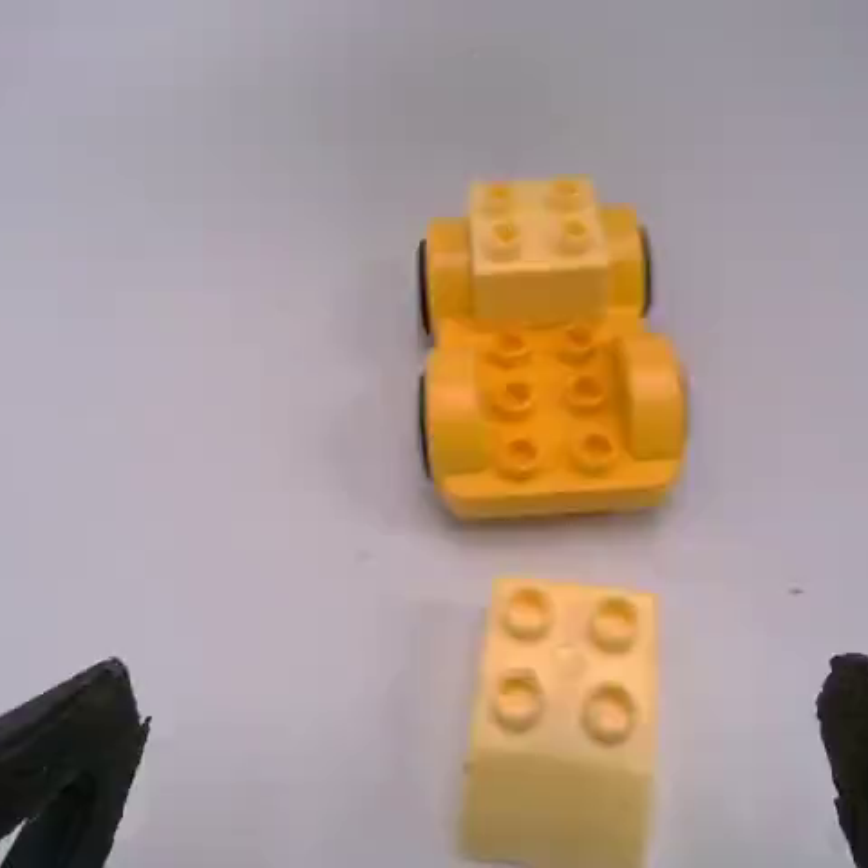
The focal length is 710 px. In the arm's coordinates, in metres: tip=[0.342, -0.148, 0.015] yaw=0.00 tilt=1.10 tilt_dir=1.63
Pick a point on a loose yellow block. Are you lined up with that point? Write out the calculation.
Loose yellow block: at (563, 726)
Where the gripper would land if lowered vertically: (504, 755)
Offset right in the image ≈ 0.011 m
Offset up in the image ≈ 0.004 m
Image right, in the arm's axes = (cos(yaw), sin(yaw)) = (cos(0.00), sin(0.00)) = (1.000, 0.000)
Image up, in the arm's axes = (-sin(yaw), cos(yaw)) = (0.000, 1.000)
Move = offset right × image right + offset up × image up = 0.011 × (1.000, 0.000) + 0.004 × (0.000, 1.000) = (0.011, 0.004) m
Goal = tip + move = (0.342, -0.148) + (0.011, 0.004) = (0.353, -0.144) m
Distance to move = √(0.011² + 0.004²) = 0.012 m
Lined up (within 0.02 m)? 0.012 < 0.02, so yes
